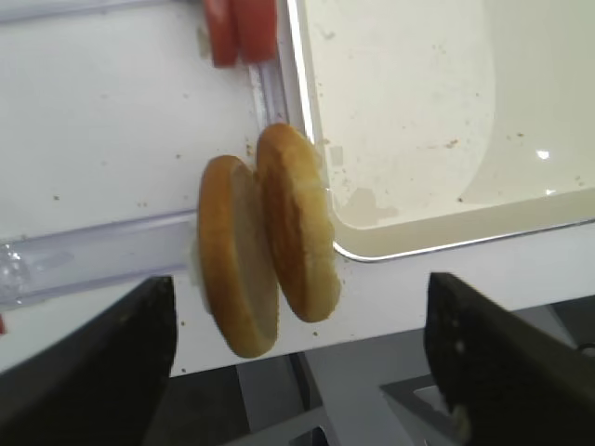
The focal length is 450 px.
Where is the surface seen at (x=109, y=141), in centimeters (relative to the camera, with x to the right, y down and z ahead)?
(-9.7, -3.1, 23.4)

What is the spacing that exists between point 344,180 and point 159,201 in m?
0.101

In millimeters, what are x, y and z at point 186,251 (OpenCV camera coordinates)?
(-62, 27, 252)

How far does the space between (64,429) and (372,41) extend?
0.216 metres

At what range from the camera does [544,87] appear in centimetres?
24.9

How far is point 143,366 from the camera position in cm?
9.9

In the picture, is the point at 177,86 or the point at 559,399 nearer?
the point at 559,399

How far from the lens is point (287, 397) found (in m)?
0.631

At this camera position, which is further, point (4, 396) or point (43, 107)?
point (43, 107)

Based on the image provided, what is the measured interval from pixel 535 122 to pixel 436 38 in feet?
0.240

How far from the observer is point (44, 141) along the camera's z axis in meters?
0.231

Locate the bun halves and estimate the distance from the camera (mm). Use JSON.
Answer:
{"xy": [260, 236], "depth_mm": 200}

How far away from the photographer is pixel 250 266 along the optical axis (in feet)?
0.584

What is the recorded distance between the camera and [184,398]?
3.644ft

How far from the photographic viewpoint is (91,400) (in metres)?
0.075

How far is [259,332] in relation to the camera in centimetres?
17.5

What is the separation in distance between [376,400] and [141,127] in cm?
39.2

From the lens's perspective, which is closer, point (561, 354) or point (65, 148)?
point (561, 354)
